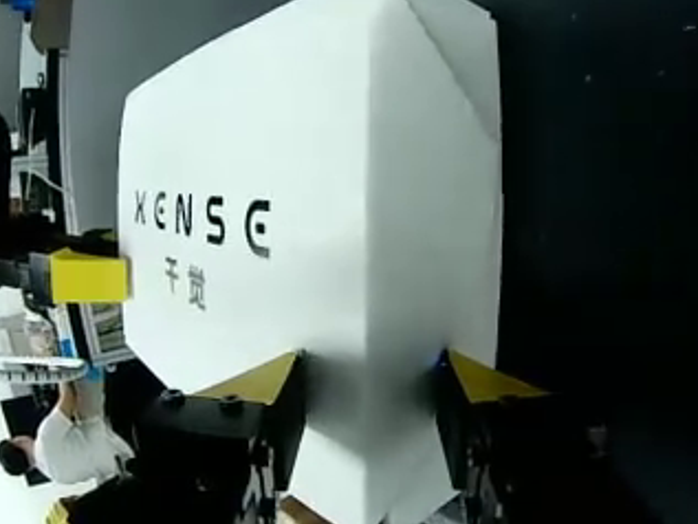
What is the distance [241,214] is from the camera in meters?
0.131

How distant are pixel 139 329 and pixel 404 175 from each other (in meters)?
0.174

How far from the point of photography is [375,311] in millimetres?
98

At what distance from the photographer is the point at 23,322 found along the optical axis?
2.616m

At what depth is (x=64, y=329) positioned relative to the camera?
1278mm

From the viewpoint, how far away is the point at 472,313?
0.116 m

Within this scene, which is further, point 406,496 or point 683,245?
point 406,496

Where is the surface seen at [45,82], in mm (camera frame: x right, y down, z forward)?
(-909, -486, 1077)

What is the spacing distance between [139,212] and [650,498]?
0.226 m

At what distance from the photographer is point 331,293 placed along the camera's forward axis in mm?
104

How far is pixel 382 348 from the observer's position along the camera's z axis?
10.2cm

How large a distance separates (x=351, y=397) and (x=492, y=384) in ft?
0.110

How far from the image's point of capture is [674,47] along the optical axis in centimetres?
7.5

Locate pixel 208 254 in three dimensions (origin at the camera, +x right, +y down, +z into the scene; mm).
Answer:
(-47, -2, 150)

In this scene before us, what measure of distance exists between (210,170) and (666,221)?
0.131 metres

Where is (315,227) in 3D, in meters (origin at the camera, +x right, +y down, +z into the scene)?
(-0.008, -0.008, 0.106)

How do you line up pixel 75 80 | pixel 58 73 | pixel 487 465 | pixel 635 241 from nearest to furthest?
pixel 487 465 → pixel 635 241 → pixel 75 80 → pixel 58 73

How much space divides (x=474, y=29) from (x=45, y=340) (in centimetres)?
308.7

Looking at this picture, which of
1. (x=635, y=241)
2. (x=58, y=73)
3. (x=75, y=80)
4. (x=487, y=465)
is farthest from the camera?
(x=58, y=73)

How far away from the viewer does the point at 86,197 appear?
53.6 cm

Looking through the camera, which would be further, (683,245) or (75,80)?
(75,80)

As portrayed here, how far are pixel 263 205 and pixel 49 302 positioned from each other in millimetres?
149
